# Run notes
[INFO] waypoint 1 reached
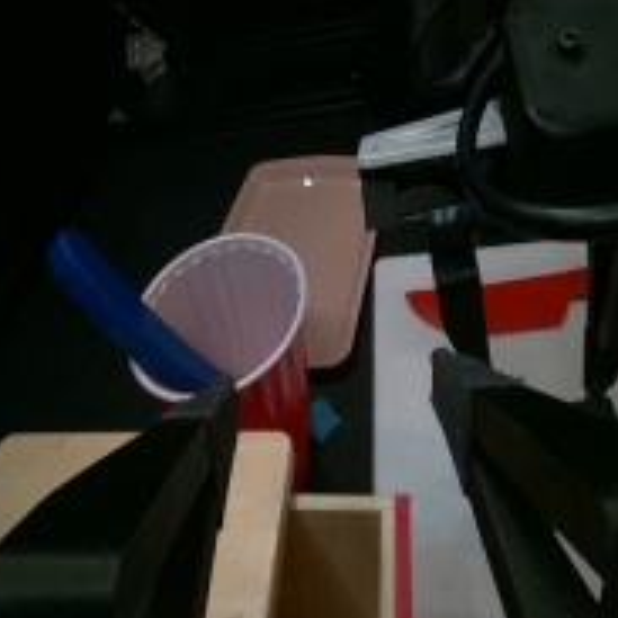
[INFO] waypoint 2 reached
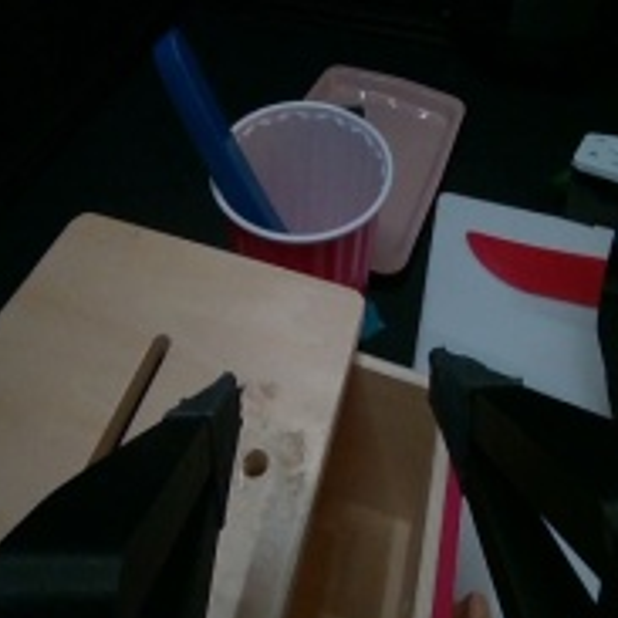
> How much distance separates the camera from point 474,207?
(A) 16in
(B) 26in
(A) 16in
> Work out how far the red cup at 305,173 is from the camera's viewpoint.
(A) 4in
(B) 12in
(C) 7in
(B) 12in
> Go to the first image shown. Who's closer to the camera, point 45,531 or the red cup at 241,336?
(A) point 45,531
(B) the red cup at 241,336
(A) point 45,531
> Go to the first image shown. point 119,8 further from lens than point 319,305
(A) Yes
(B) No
(A) Yes
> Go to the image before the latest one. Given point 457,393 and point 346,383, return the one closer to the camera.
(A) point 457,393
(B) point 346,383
(A) point 457,393
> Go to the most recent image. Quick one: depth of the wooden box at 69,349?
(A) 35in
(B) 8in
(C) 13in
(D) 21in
(B) 8in
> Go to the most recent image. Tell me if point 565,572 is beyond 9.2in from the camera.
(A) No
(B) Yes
(A) No
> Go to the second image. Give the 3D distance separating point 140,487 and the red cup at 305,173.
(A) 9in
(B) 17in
(A) 9in
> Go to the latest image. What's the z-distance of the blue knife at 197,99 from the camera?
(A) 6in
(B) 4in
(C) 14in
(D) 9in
(D) 9in
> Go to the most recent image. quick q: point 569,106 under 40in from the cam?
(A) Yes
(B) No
(A) Yes
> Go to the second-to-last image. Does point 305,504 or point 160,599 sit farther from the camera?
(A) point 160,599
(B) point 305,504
(B) point 305,504
